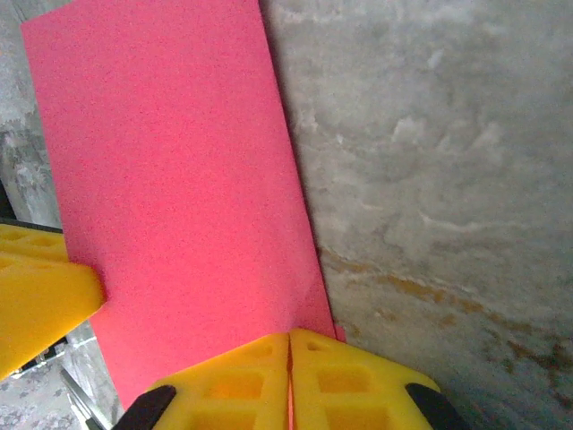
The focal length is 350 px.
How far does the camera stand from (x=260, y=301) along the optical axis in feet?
0.292

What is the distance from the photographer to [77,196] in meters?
0.114

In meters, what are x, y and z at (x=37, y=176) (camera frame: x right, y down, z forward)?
(-0.200, -0.031, 0.276)

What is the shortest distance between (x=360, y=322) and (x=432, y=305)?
1.8 cm

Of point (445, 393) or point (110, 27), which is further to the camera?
point (110, 27)

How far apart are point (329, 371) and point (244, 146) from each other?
5.2cm

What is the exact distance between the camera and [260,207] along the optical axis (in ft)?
0.268

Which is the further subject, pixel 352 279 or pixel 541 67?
pixel 352 279

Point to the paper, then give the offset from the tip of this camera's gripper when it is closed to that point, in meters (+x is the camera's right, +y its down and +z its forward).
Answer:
(170, 179), offset (-0.033, -0.045, 0.001)

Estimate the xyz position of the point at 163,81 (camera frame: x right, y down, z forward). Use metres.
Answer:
(-0.031, -0.034, 0.088)

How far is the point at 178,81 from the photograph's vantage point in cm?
8.5

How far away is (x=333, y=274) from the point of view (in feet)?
0.253

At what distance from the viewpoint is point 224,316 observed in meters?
0.096

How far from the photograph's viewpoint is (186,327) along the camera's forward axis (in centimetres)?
10.4

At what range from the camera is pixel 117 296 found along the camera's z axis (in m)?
0.116

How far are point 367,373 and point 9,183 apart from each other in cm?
47.4

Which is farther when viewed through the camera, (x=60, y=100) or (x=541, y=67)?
(x=60, y=100)

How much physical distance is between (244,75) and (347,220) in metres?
0.038
